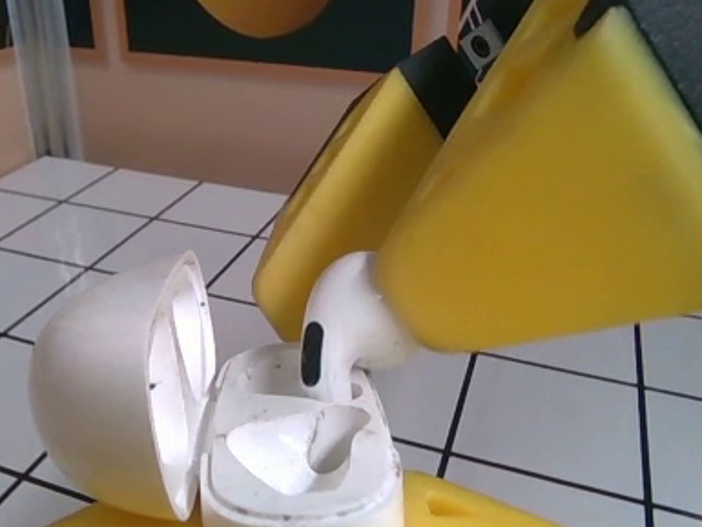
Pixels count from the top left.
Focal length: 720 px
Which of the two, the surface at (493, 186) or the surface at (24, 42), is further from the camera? The surface at (24, 42), by depth.
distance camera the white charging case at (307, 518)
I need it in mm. The depth is 63 mm.
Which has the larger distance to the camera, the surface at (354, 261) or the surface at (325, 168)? Looks like the surface at (325, 168).
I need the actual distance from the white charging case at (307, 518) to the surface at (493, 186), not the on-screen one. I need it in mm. Around 41 mm, point to point.
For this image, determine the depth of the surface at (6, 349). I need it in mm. Around 454 mm.
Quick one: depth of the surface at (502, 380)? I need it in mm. Its depth is about 456 mm.
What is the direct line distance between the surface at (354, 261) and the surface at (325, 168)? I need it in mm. About 62 mm apart.
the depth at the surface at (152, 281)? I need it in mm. Around 76 mm.
